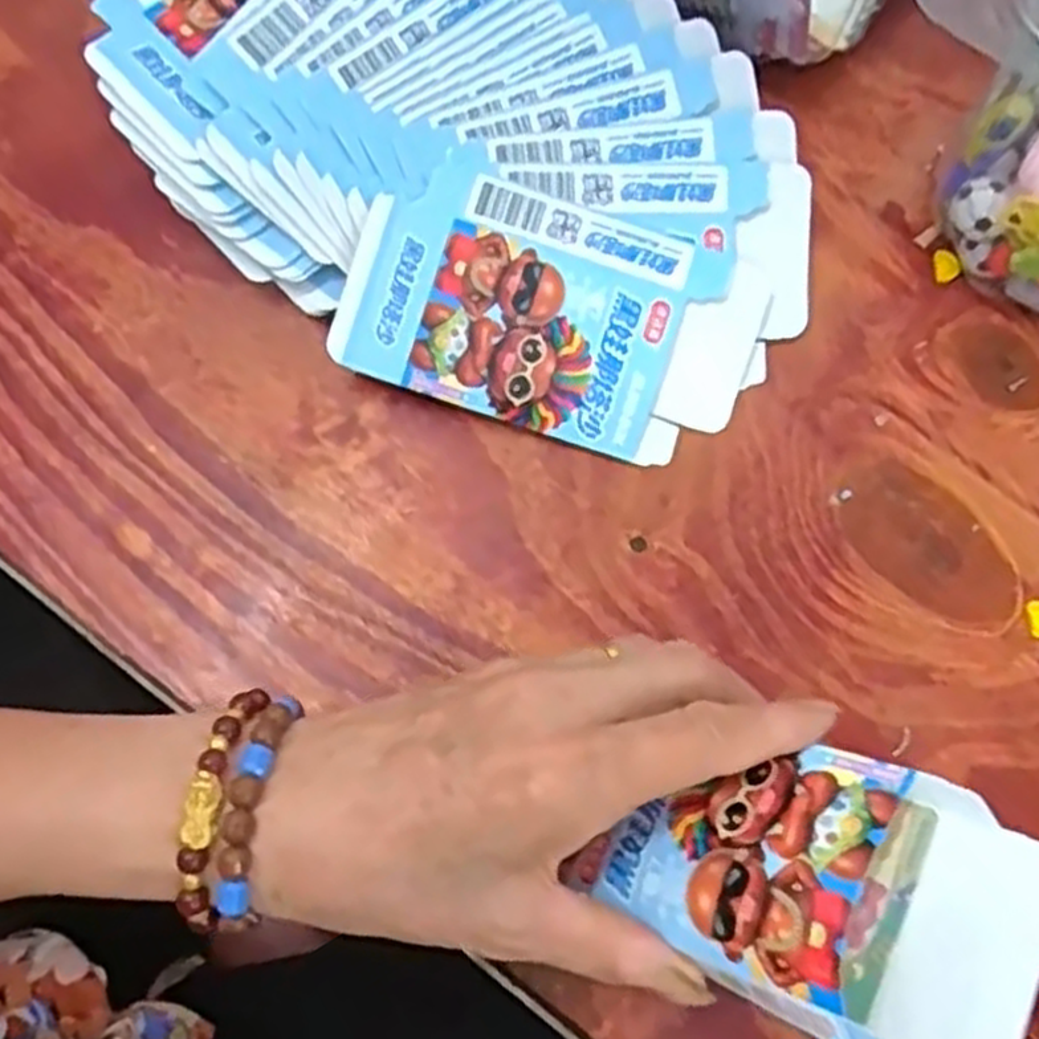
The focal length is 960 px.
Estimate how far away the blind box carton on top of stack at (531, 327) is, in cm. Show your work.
Opposite edges: (357, 246), (674, 353)
Physical size: about 12.4 cm
Size in the image = sqrt((674 - 357)^2 + (353 - 246)^2) = 335 px
Distance = focal length * physical size / size in the image = 960 * 12.4 / 335 = 35.5 cm
